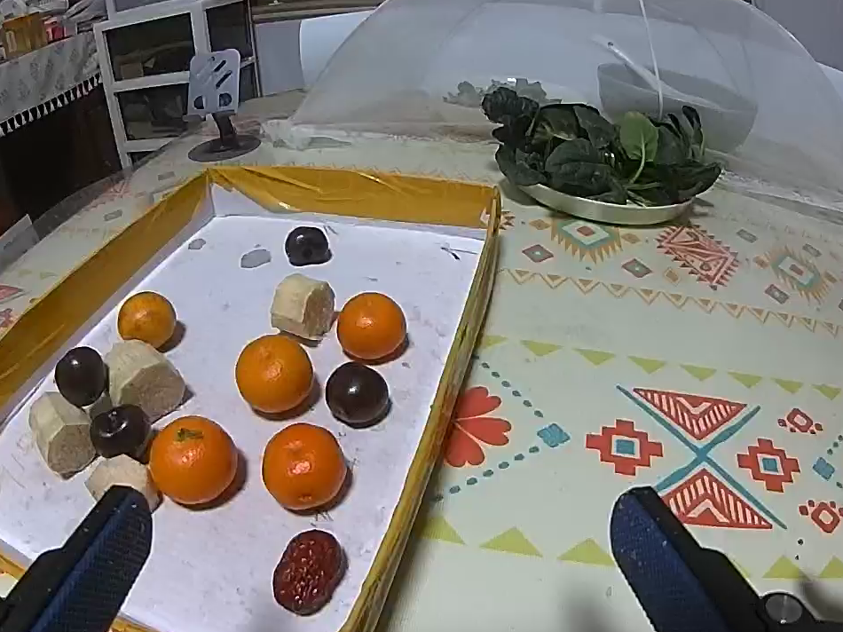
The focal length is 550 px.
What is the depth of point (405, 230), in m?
0.384
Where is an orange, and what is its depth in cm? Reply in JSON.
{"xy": [305, 472], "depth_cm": 19.7}
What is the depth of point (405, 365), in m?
0.276
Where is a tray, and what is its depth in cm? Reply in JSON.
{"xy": [413, 240], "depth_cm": 37.4}
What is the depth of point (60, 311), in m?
0.284
